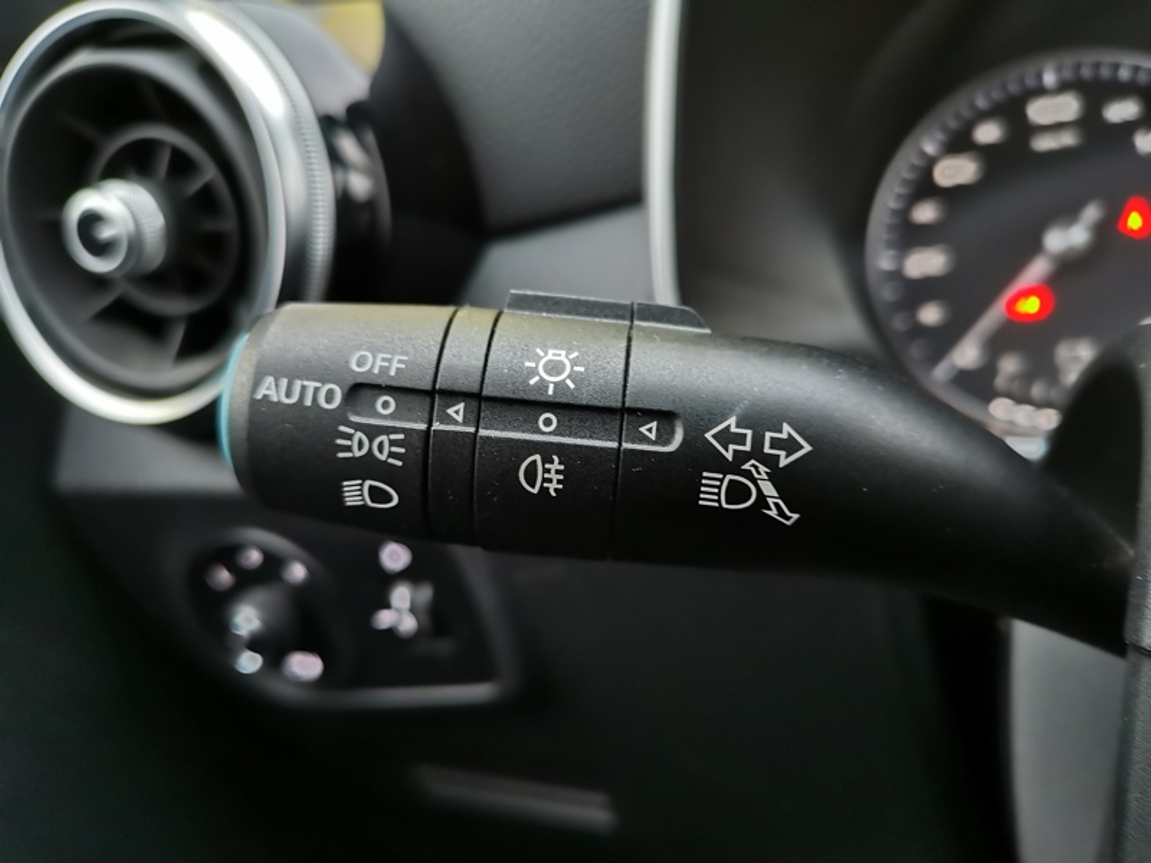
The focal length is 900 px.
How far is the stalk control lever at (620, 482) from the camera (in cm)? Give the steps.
Edges: (218, 414), (1129, 557)
True size ≈ 13.0 cm
Apparent size = √((1129 − 218)² + (557 − 414)²) = 922 px
Distance = focal length × true size / apparent size = 900 × 13.0 / 922 = 12.7 cm
